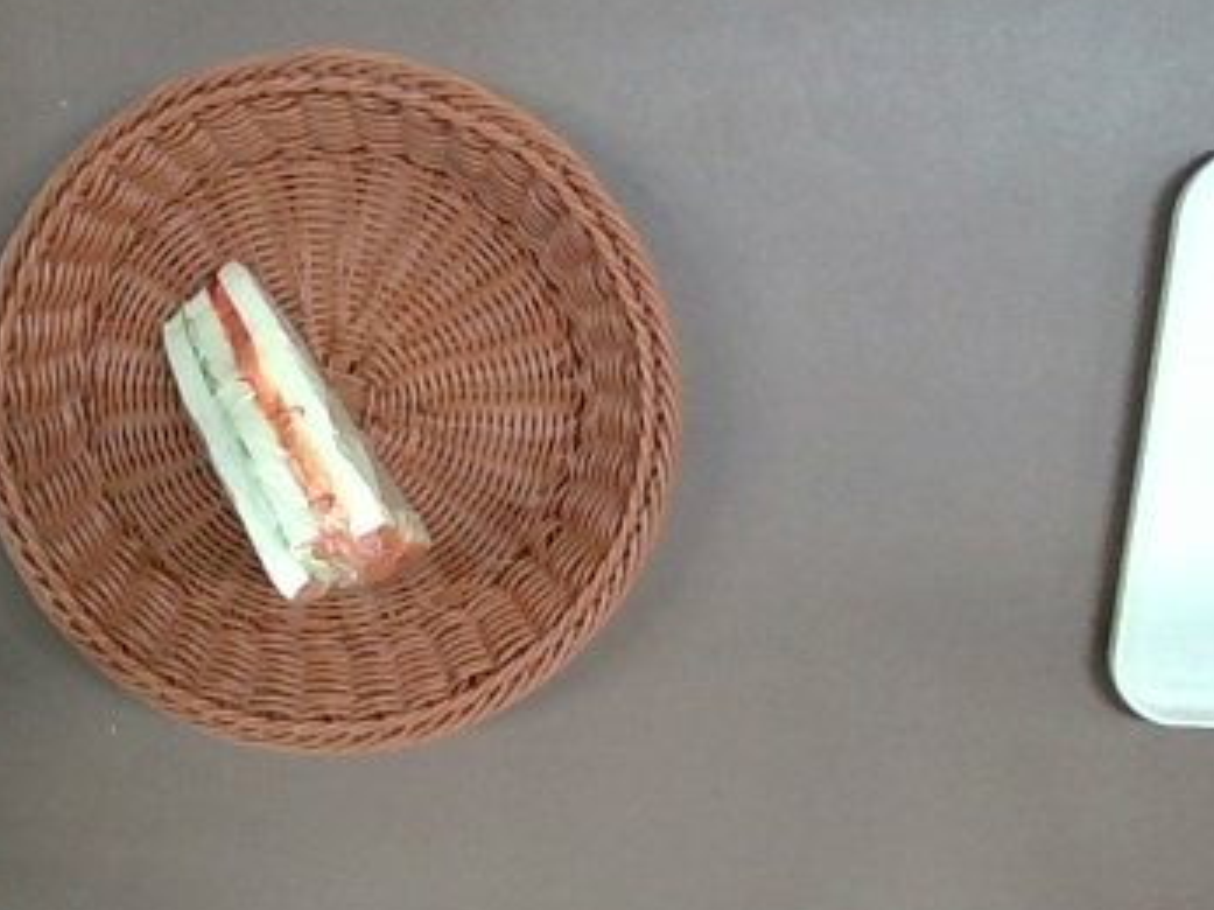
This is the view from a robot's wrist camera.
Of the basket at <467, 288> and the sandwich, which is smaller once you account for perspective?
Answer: The sandwich
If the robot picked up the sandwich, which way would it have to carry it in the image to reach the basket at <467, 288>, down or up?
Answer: Up
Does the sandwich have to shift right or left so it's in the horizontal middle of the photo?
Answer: Right
